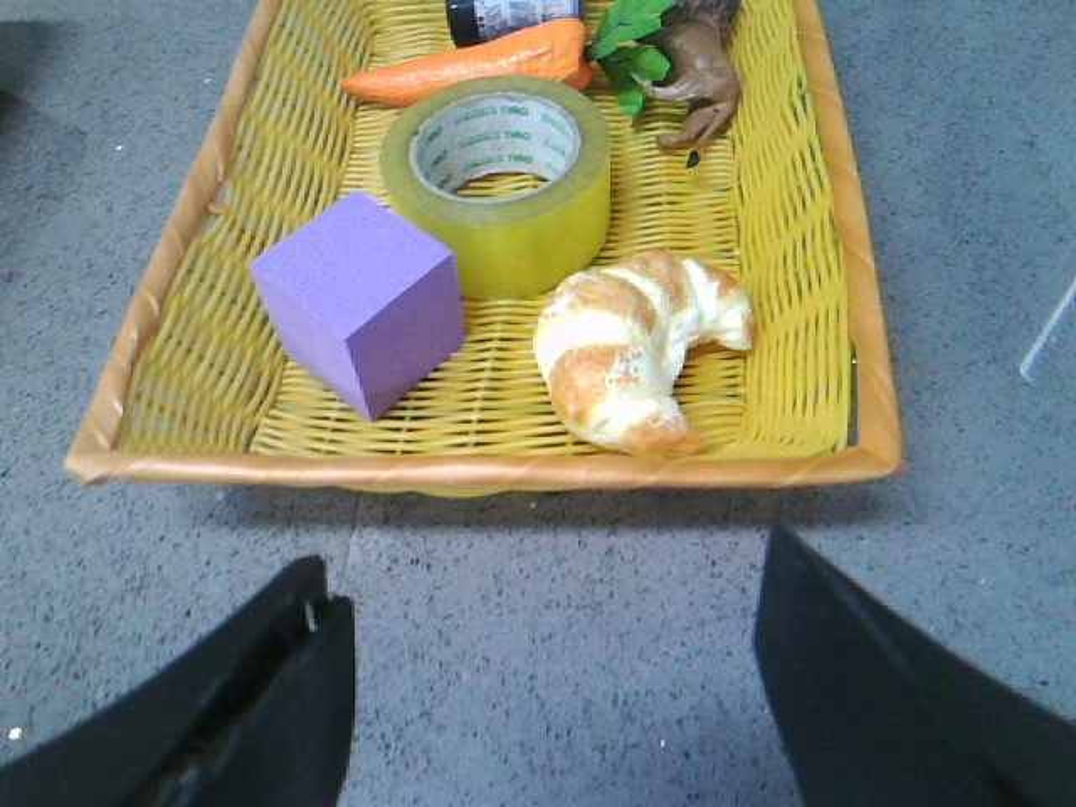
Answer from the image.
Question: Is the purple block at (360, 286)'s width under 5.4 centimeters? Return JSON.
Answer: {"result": false}

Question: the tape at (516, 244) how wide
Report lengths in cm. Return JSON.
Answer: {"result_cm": 10.2}

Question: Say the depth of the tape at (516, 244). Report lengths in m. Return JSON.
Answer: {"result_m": 0.369}

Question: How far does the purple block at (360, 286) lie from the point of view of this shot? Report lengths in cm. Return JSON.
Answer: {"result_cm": 32.3}

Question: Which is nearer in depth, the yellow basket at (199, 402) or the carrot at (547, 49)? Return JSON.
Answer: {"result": "yellow basket"}

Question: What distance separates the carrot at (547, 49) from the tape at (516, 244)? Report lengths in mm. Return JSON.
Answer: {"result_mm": 147}

